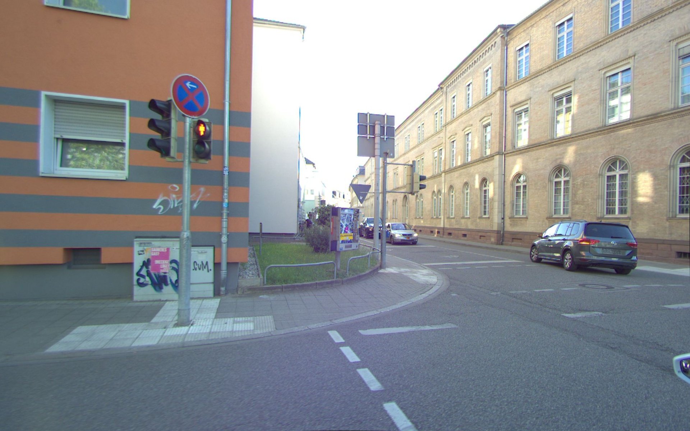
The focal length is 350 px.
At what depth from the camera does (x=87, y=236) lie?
6.12m

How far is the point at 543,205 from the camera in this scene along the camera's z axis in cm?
2034

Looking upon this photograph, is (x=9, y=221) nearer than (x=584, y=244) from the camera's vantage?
Yes

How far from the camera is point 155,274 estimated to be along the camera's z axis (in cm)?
630

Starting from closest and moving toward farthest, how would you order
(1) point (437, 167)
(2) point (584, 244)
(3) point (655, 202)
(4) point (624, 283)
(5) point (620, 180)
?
(4) point (624, 283) → (2) point (584, 244) → (3) point (655, 202) → (5) point (620, 180) → (1) point (437, 167)

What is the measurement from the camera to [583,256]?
1052 centimetres

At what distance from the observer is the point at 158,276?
6336mm

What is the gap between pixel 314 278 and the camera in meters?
7.95

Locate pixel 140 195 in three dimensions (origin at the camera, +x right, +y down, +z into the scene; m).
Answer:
(-3.73, -0.38, 6.38)

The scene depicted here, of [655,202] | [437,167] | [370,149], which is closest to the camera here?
[370,149]

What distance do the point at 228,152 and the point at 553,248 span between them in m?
11.3

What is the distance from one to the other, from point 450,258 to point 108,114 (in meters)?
12.1

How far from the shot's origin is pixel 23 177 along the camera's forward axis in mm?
5865

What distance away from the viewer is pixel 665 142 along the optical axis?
14543 millimetres

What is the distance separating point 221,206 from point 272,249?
18.9 ft

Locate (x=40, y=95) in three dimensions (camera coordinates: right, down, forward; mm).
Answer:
(-5209, -1993, 5998)

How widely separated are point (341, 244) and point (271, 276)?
1920mm

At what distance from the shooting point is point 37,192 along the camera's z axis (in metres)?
5.94

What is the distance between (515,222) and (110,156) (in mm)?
21936

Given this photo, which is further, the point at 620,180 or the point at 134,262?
the point at 620,180

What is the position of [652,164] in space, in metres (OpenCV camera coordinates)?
(12.92, -2.19, 14.98)

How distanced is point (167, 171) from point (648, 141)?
18527 millimetres

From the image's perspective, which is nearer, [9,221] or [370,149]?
[9,221]
